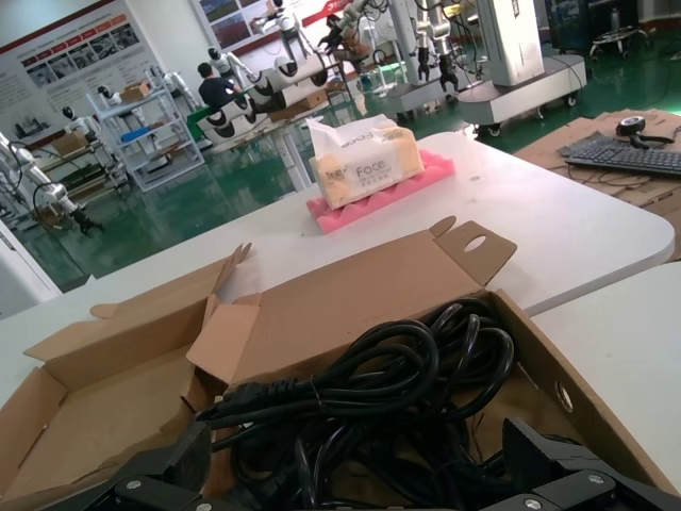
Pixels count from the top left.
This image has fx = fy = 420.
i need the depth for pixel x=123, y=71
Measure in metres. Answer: From the viewpoint of this photo, pixel x=123, y=71 is 5.544 metres away.
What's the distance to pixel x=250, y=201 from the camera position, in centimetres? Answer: In camera coordinates, pixel x=250, y=201 has a depth of 366.2 centimetres.
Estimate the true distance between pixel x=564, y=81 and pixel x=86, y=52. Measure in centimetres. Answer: Pixel x=564, y=81 and pixel x=86, y=52 sit about 581.0 centimetres from each other.
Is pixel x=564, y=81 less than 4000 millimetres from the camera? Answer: Yes
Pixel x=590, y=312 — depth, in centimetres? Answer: Pixel x=590, y=312 sits 33.9 centimetres from the camera.
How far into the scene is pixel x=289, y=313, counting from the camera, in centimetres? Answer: The camera is separated from pixel x=289, y=313 by 45.9 centimetres.
